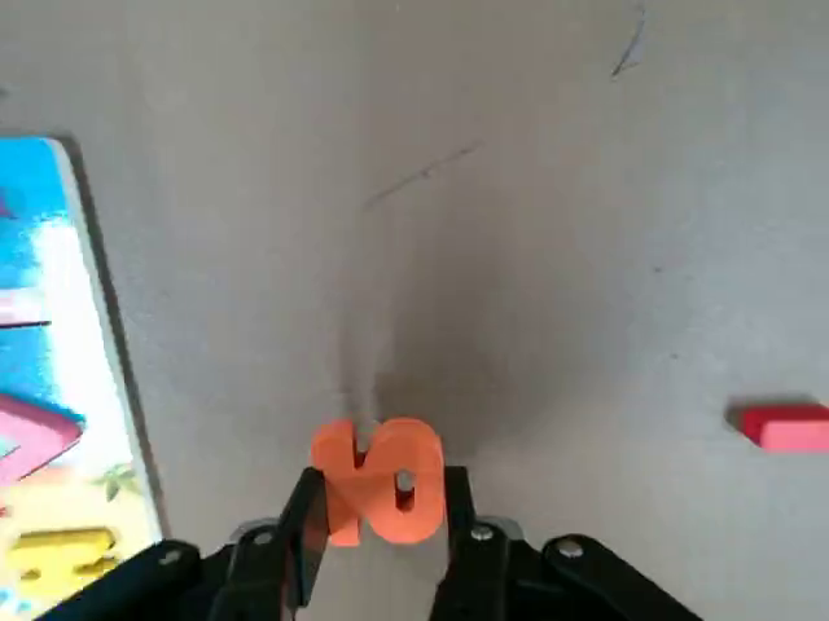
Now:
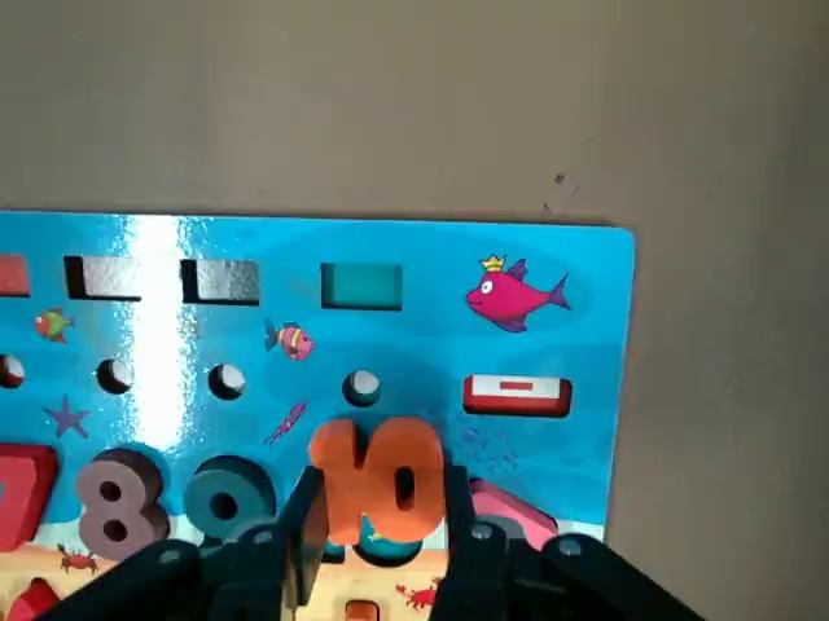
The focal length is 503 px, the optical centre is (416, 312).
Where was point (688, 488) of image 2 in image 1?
[217, 377]
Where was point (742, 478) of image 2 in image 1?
[262, 360]
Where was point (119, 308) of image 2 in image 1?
out of view
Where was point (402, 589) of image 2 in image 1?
out of view
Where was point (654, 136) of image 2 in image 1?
[68, 41]
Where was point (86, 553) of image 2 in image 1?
out of view
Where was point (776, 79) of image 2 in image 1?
out of view
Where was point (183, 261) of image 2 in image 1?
out of view
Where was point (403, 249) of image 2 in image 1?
out of view
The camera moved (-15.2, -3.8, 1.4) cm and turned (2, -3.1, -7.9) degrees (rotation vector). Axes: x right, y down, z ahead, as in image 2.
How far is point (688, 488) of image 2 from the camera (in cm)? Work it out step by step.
Same point in image 1: (217, 377)
Lens distortion: small
Without the rotation = (217, 377) rotated by (-2, 3.1, 7.9) degrees = (239, 368)
Parallax in x = 239 - 688 = -449 px
Pixels from centre = 239 - 416 = -177 px
Depth = (focal length · move right - pixels from centre · move ahead) / parallax = (503 · (-15.2) - (-177) · 1.4) / (-449) = (-7645.6 - (-247.8)) / (-449) = -7397.8 / (-449) = 16.5 cm
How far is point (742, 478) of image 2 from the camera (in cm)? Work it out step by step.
Same point in image 1: (262, 360)
Lens distortion: small
Without the rotation = (262, 360) rotated by (-2, 3.1, 7.9) degrees = (285, 357)
Parallax in x = 285 - 742 = -457 px
Pixels from centre = 285 - 416 = -131 px
Depth = (focal length · move right - pixels from centre · move ahead) / parallax = (503 · (-15.2) - (-131) · 1.4) / (-457) = (-7645.6 - (-183.4)) / (-457) = -7462.2 / (-457) = 16.3 cm
